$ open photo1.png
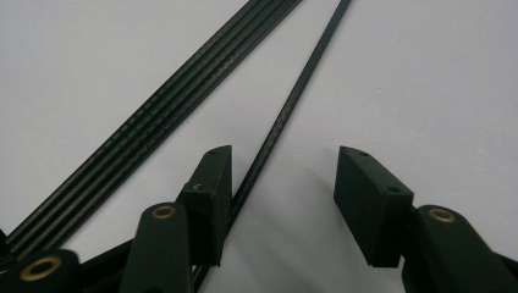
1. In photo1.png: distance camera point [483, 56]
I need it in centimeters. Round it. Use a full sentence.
The estimated depth of point [483, 56] from the camera is 15 cm.
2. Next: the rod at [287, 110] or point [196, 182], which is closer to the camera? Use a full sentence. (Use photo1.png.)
Of point [196, 182] and the rod at [287, 110], the one nearer the lens is point [196, 182].
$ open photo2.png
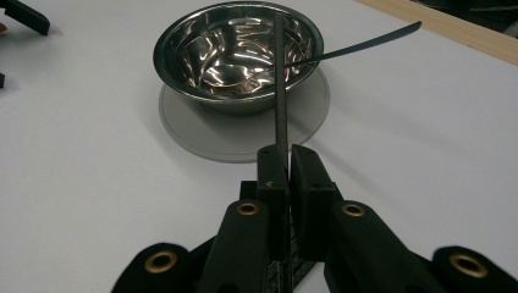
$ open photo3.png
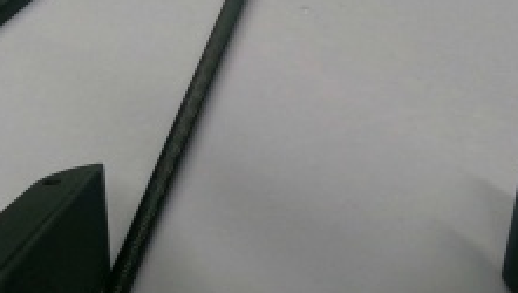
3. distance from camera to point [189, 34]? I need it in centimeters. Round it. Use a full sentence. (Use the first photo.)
Relative to the camera, point [189, 34] sits at a depth of 15 cm.
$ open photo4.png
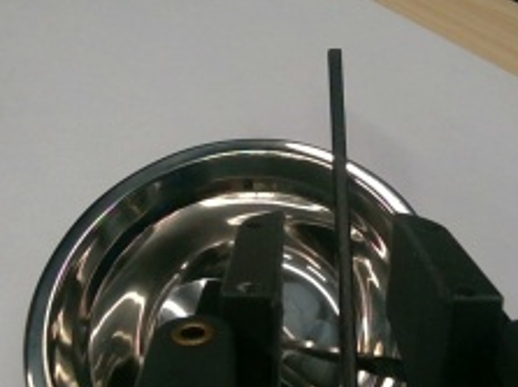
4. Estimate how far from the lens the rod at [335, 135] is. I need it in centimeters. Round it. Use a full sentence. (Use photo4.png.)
The distance between the lens and the rod at [335, 135] is 20 cm.
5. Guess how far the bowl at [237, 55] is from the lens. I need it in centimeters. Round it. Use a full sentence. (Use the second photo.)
The estimated depth of the bowl at [237, 55] from the camera is 26 cm.
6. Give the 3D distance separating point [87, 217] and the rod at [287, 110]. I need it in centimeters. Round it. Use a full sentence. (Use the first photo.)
The Euclidean distance from point [87, 217] to the rod at [287, 110] measures 10 cm.
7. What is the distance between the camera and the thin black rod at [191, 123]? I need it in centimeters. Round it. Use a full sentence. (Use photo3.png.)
The thin black rod at [191, 123] appears at a camera distance of 12 cm.
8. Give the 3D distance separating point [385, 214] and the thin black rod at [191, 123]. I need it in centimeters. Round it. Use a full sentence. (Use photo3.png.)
Measured point to point, point [385, 214] and the thin black rod at [191, 123] are 5 cm apart.
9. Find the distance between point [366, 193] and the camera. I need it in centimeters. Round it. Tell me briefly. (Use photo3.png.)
Point [366, 193] appears at a camera distance of 12 cm.
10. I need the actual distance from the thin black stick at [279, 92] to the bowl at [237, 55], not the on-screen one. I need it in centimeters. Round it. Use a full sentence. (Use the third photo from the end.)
Taking depth into account, the thin black stick at [279, 92] and the bowl at [237, 55] are 16 cm apart.
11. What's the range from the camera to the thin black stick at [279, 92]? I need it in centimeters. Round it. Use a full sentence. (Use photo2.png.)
The thin black stick at [279, 92] lies at roughly 12 cm from the camera.
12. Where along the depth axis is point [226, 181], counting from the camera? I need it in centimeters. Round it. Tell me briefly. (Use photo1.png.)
Point [226, 181] is at a depth of 9 cm.
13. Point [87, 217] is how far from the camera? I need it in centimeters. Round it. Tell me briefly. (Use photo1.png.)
Measured from the camera, point [87, 217] is 11 cm away.
